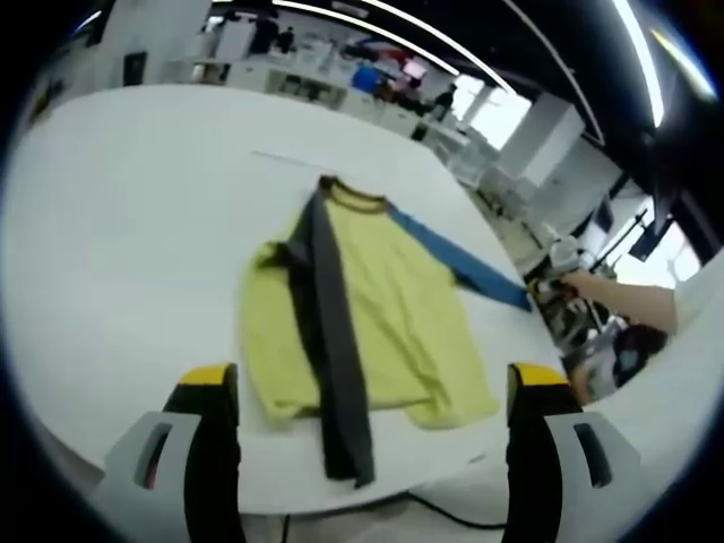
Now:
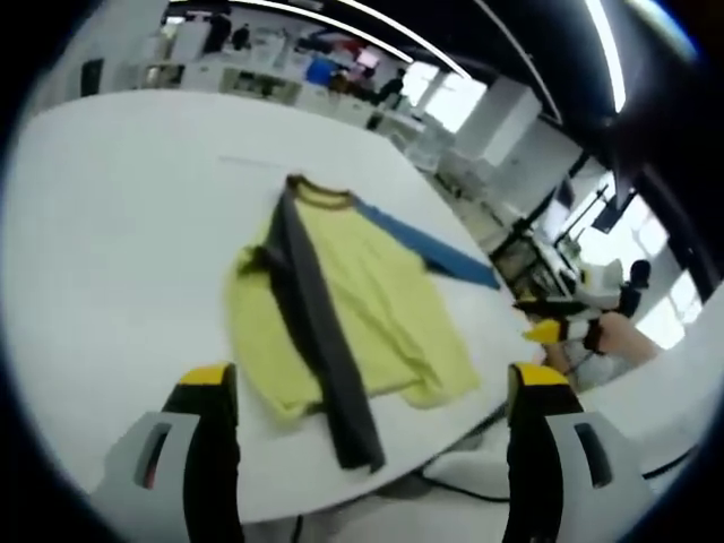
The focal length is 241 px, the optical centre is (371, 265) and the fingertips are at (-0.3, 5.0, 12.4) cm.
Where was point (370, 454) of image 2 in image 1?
[359, 468]
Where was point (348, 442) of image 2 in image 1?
[339, 452]
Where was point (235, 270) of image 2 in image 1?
[254, 264]
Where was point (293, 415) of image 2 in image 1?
[284, 416]
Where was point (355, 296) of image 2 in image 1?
[375, 303]
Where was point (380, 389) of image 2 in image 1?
[385, 403]
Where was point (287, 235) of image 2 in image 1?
[313, 235]
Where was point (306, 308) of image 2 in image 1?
[319, 309]
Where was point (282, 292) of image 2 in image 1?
[298, 290]
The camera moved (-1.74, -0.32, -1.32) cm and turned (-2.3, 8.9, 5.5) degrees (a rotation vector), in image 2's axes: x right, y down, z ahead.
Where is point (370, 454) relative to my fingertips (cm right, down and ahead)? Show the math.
Match in image 1: (359, 468)
Lens distortion: too large to triangulate
Depth: about 17.2 cm
Right of the camera: about -0.2 cm
Down from the camera: about 17.5 cm
Offset = (right, down, depth) - fingertips = (-0.2, 17.5, 17.2) - (-0.3, 5.0, 12.4) = (0.1, 12.5, 4.8) cm
Between the fingers? no
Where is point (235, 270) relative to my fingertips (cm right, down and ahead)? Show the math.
Match in image 1: (254, 264)
Lens distortion: too large to triangulate
Depth: about 24.4 cm
Right of the camera: about -15.5 cm
Down from the camera: about 0.6 cm
Offset = (right, down, depth) - fingertips = (-15.5, 0.6, 24.4) - (-0.3, 5.0, 12.4) = (-15.2, -4.4, 12.0) cm
Between the fingers? no
